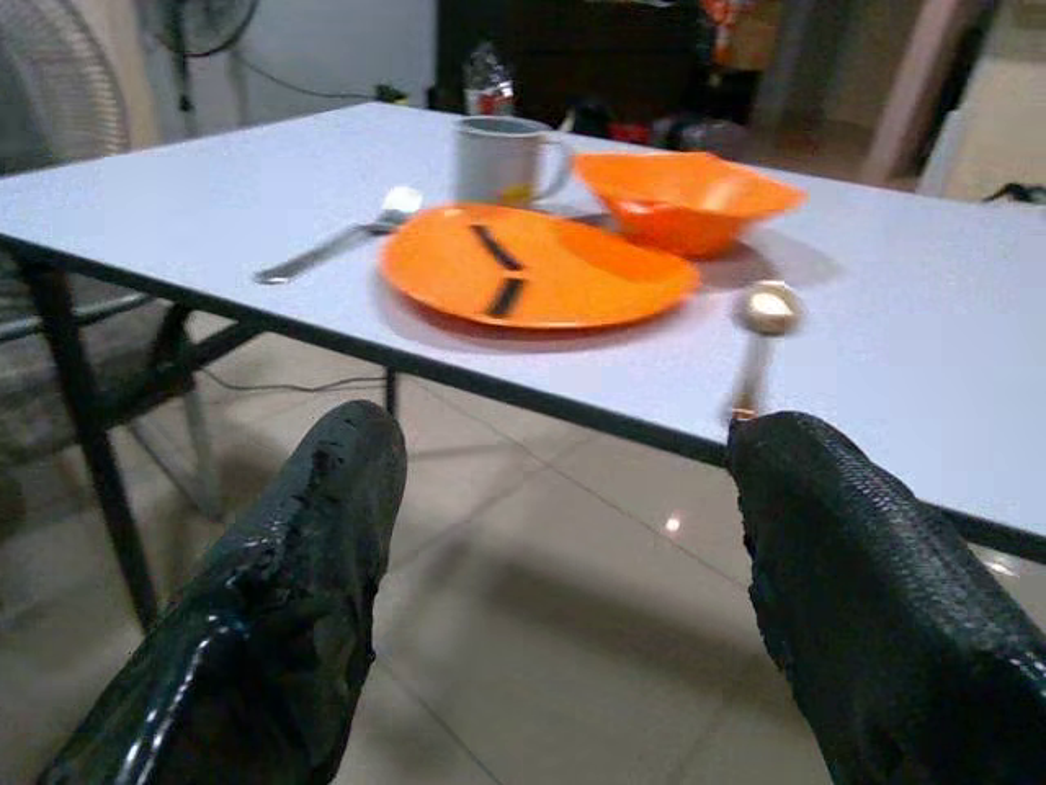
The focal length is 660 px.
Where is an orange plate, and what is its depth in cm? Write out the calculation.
Position in the image: (492, 265)
Endpoints: (386, 247), (683, 296)
Span in the image = √((683 - 386)² + (296 - 247)²) = 301 px
Physical span ≈ 21.4 cm
Depth = focal length · physical span / span in the image = 660 · 21.4 / 301 = 46.9 cm
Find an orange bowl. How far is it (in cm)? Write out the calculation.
Position in the image: (716, 195)
Endpoints: (606, 205), (800, 202)
Span in the image = √((800 - 606)² + (205 - 202)²) = 194 px
Physical span ≈ 15.9 cm
Depth = focal length · physical span / span in the image = 660 · 15.9 / 194 = 54.1 cm
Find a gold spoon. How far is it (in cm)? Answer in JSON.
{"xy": [768, 311], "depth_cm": 43.5}
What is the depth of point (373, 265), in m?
0.49
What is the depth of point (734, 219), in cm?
50.1
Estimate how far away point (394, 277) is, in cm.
44.3
